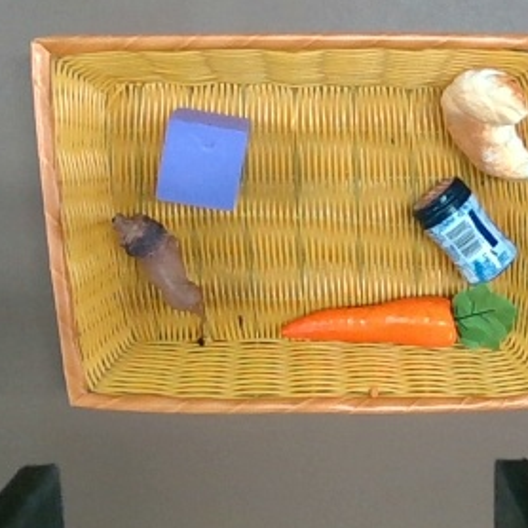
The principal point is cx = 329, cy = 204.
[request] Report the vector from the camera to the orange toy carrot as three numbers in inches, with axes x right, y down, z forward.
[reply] (1.4, 3.8, 23.6)
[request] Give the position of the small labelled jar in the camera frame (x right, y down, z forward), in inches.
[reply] (4.3, 0.9, 22.2)
